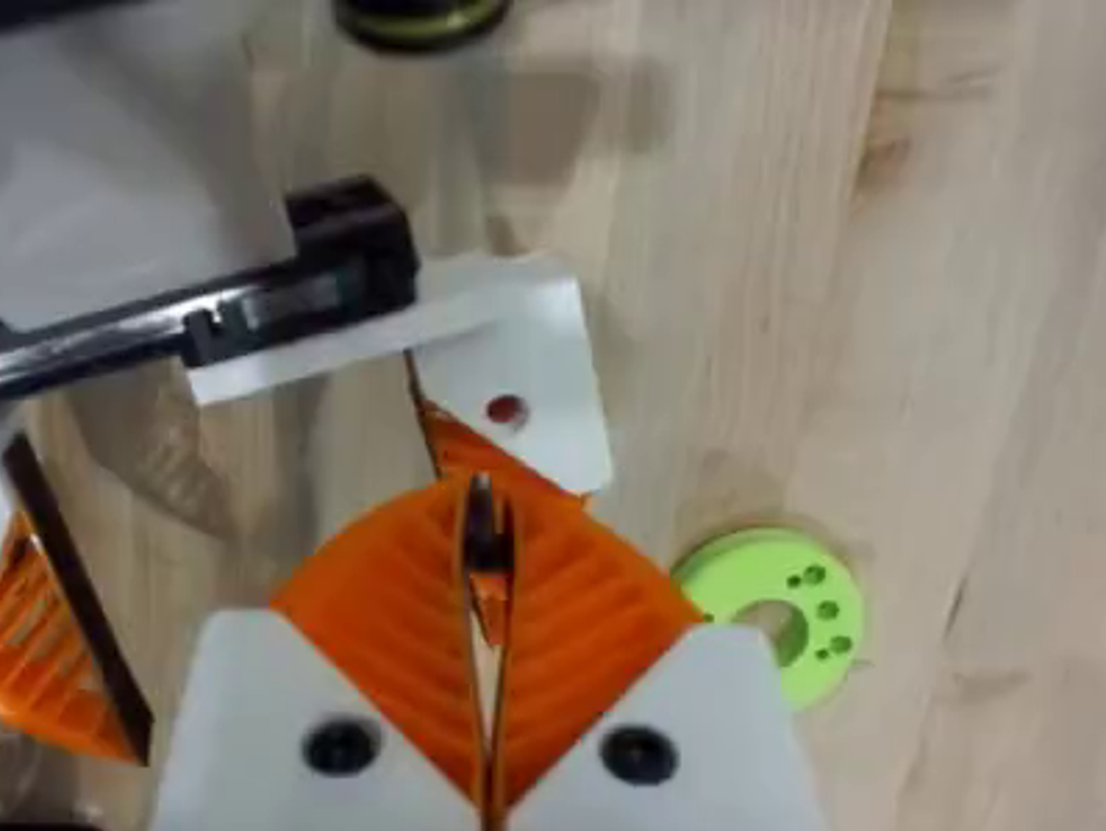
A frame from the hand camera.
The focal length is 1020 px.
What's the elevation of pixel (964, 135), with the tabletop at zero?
Roughly 0.0 cm.
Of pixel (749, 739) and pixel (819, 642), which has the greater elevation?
Pixel (749, 739).
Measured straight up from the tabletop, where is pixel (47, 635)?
Roughly 17.9 cm.
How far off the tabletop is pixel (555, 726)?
Roughly 29.7 cm.
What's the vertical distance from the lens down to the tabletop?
Roughly 39.6 cm.
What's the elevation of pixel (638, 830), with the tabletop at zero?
Roughly 31.5 cm.
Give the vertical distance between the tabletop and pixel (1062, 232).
Roughly 0.0 cm.
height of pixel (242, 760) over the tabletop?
Roughly 30.3 cm.
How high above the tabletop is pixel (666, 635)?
Roughly 28.3 cm.
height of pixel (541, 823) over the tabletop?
Roughly 31.3 cm.
